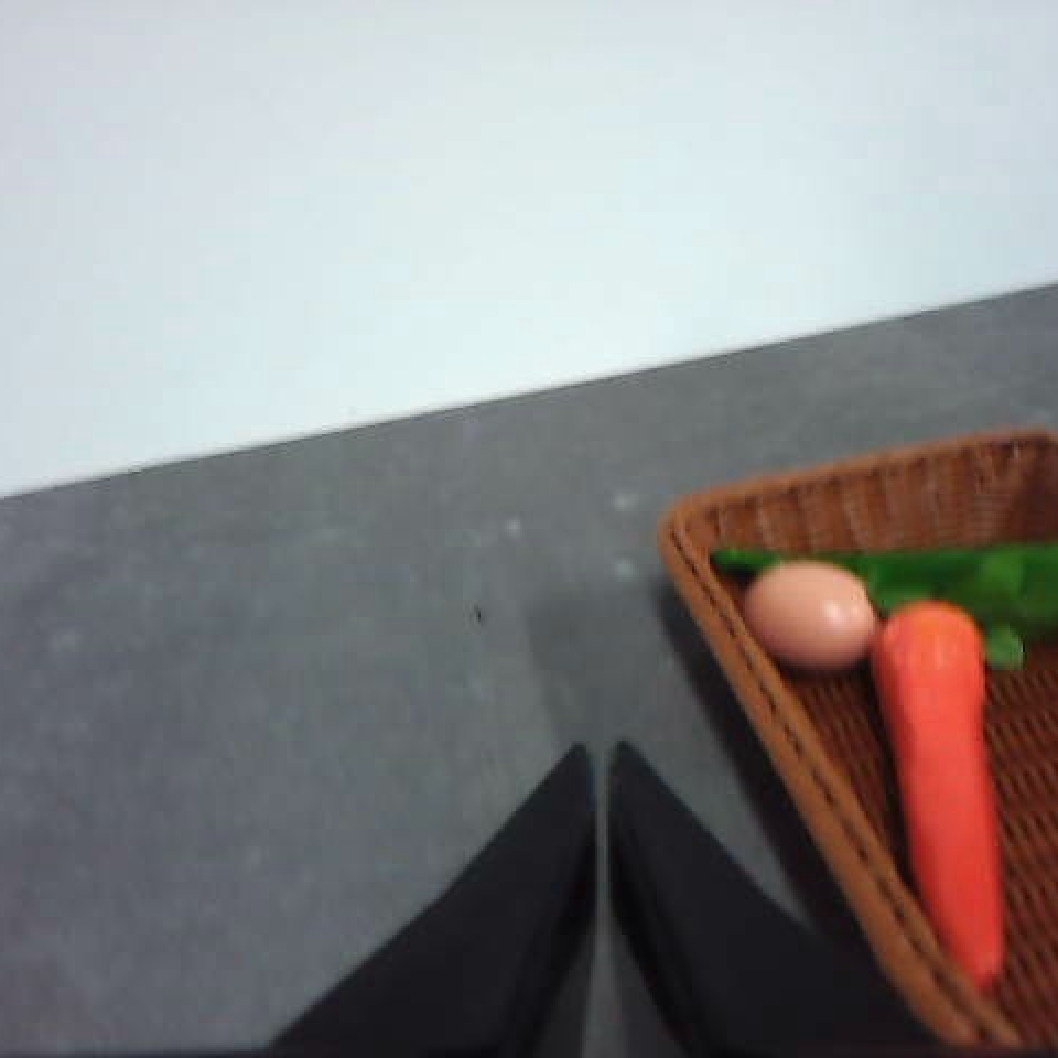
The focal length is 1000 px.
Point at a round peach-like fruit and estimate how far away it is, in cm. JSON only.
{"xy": [812, 613], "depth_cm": 40.0}
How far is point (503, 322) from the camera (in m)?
0.756
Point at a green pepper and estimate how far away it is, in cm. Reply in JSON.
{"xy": [1006, 583], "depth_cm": 40.0}
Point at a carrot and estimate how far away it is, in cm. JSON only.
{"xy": [942, 772], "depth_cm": 32.1}
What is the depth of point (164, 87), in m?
0.635
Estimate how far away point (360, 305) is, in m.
0.727
